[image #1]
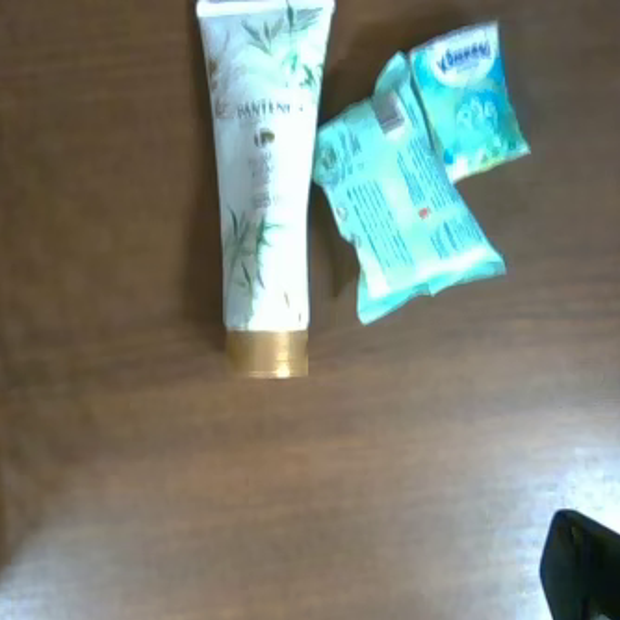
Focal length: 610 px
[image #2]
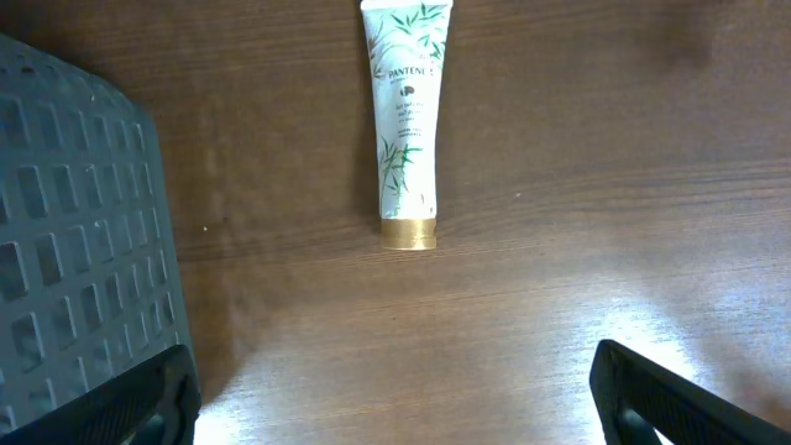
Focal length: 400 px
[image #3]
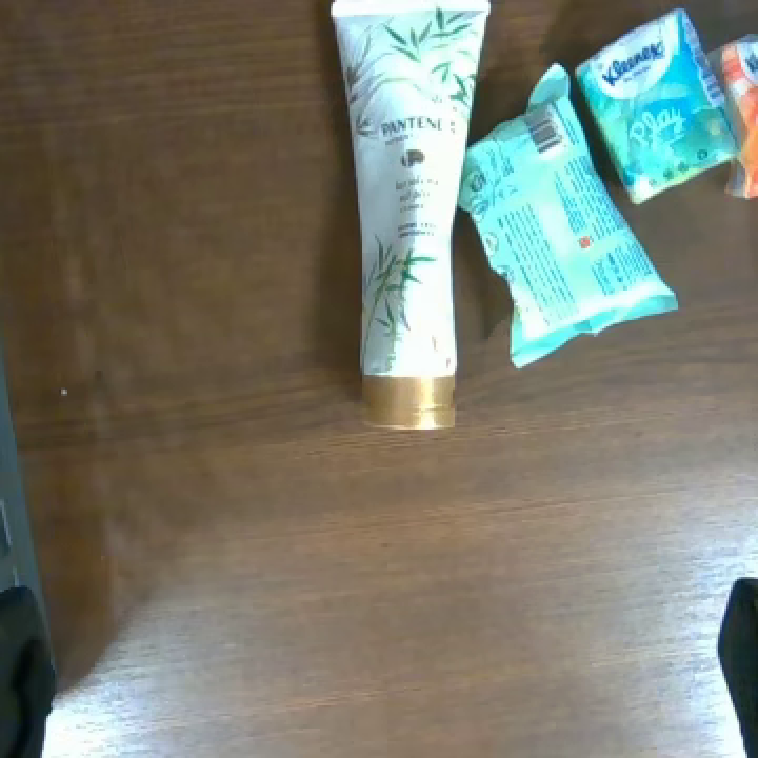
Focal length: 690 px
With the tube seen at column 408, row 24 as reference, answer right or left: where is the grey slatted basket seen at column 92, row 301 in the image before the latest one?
left

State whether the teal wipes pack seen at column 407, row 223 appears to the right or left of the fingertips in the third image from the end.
right

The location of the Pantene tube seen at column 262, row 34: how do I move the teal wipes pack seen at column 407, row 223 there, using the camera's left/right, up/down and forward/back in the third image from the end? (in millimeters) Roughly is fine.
left by 79 mm, up by 104 mm, forward by 1 mm

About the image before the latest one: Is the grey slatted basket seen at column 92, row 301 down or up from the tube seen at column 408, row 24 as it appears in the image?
down

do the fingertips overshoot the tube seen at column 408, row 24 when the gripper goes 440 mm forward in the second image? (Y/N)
Y

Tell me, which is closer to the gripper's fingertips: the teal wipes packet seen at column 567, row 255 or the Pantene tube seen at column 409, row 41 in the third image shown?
the teal wipes packet

